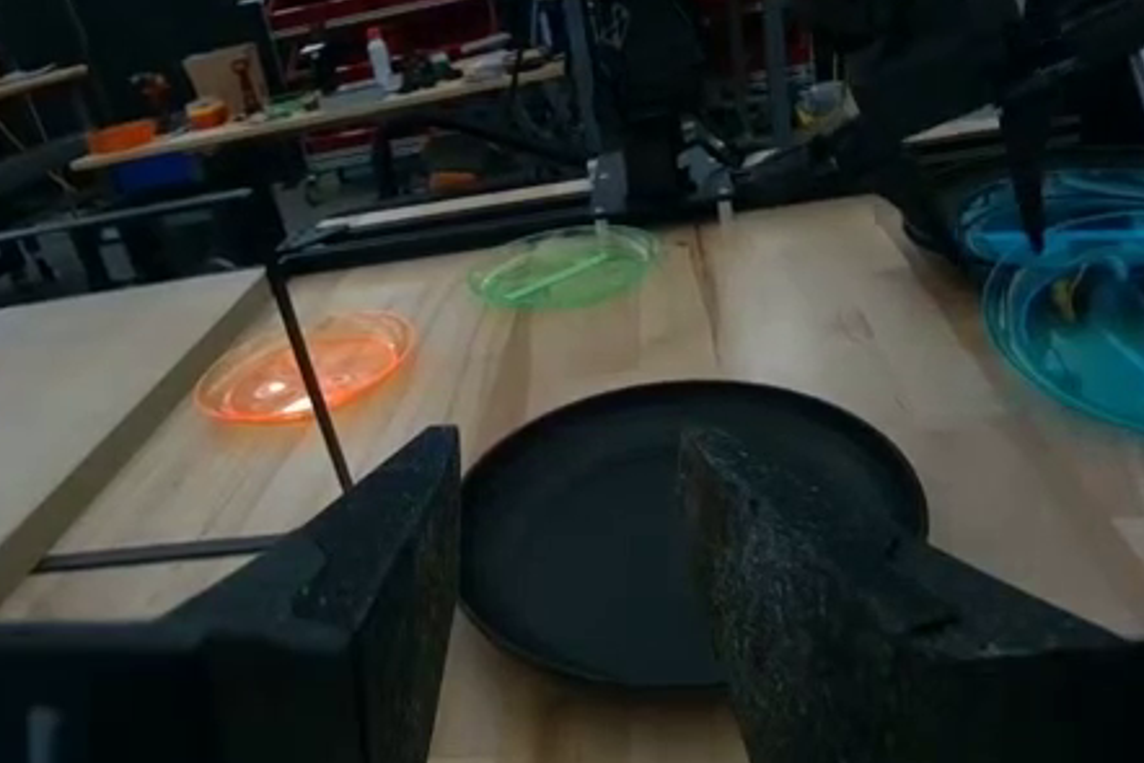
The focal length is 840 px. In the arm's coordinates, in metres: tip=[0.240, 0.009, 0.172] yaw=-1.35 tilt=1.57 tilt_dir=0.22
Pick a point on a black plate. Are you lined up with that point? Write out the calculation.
Black plate: at (581, 598)
Where the gripper would land if lowered straight down: below the image
Offset right in the image: about -0.010 m
Offset up in the image: about 0.183 m
Image right, in the arm's axes = (cos(yaw), sin(yaw)) = (cos(-1.35), sin(-1.35)) = (0.219, -0.976)
Image up, in the arm's axes = (-sin(yaw), cos(yaw)) = (0.976, 0.219)
Move = offset right * image right + offset up * image up = -0.010 * (0.219, -0.976) + 0.183 * (0.976, 0.219) = (0.176, 0.050) m
Target = tip + move = (0.240, 0.009) + (0.176, 0.050) = (0.416, 0.059) m
Distance to move = sqrt(0.176^2 + 0.050^2) = 0.183 m
Lined up (within 0.02 m)? 0.183 >= 0.02, so no
